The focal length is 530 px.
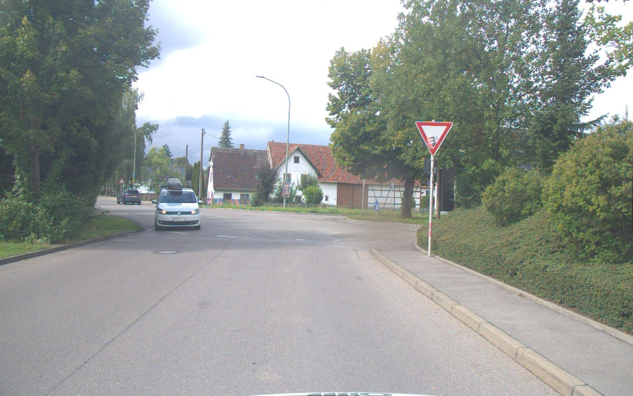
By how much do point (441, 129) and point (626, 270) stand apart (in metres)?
6.68

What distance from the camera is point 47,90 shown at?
13.8 m

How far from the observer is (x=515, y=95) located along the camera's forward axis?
1320 cm

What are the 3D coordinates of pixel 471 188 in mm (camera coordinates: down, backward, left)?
(-145, -13946, -3921)

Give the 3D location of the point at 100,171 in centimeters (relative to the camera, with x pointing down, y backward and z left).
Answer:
(-82, -1924, 799)

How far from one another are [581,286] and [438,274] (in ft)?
10.9

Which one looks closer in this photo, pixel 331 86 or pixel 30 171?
pixel 30 171

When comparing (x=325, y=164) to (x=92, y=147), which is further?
(x=325, y=164)

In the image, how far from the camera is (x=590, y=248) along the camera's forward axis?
271 inches

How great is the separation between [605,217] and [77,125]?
1572 cm

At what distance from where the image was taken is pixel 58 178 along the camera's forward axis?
15.3m

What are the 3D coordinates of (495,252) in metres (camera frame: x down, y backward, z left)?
(0.91, -8.80, -2.87)

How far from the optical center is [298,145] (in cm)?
7180

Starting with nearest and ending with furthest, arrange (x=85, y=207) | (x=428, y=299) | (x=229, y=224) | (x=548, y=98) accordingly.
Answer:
(x=428, y=299) → (x=548, y=98) → (x=85, y=207) → (x=229, y=224)

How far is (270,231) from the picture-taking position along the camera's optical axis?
2092cm

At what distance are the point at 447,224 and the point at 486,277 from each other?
4145mm

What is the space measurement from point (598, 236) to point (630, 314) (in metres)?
1.35

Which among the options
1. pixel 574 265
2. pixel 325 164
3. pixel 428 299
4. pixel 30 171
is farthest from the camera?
pixel 325 164

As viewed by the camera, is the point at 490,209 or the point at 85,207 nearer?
the point at 490,209

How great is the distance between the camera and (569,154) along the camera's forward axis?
691 centimetres

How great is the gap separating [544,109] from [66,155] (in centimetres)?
1289

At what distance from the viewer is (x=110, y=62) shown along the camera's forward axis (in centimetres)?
1638

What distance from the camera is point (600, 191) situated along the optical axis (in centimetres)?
617
